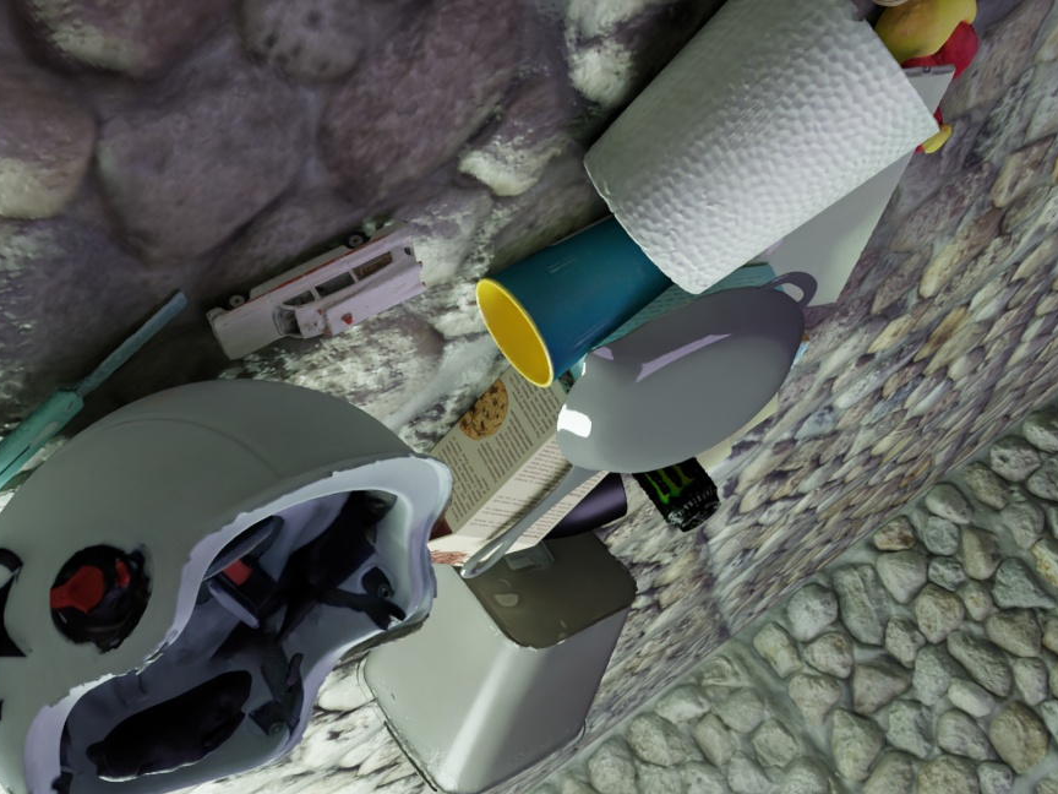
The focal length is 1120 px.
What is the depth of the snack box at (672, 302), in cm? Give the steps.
Endpoints: (561, 380), (797, 291)
Physical span ~ 18.4 cm
Apparent span = sqrt((797 - 561)**2 + (380 - 291)**2) = 252 px
Distance = focal length * physical span / apparent span = 1120 * 18.4 / 252 = 81.8 cm
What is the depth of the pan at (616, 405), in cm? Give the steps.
Endpoints: (462, 575), (815, 280)
Physical span ~ 32.9 cm
Apparent span = sqrt((815 - 462)**2 + (575 - 280)**2) = 460 px
Distance = focal length * physical span / apparent span = 1120 * 32.9 / 460 = 80.1 cm
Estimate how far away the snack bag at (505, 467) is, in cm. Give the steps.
Endpoints: (513, 371), (513, 550)
Physical span ~ 13.9 cm
Apparent span = 550 - 371 = 179 px
Distance = focal length * physical span / apparent span = 1120 * 13.9 / 179 = 87.0 cm
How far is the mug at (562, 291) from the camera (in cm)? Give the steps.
Endpoints: (498, 347), (631, 238)
Physical span ~ 11.0 cm
Apparent span = sqrt((631 - 498)**2 + (347 - 238)**2) = 172 px
Distance = focal length * physical span / apparent span = 1120 * 11.0 / 172 = 71.6 cm
